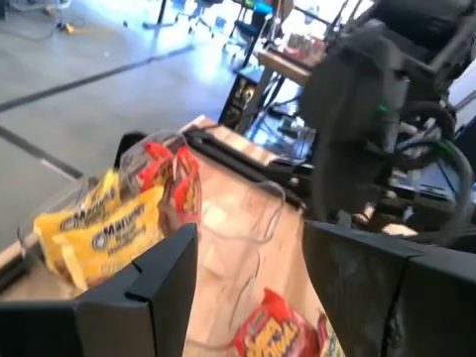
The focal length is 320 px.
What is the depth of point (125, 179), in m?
0.460
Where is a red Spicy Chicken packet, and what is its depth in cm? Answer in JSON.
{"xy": [275, 333], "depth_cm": 42.3}
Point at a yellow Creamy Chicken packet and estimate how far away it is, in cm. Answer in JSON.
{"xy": [101, 247], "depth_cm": 36.7}
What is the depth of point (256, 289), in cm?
52.6
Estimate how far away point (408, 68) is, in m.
0.245
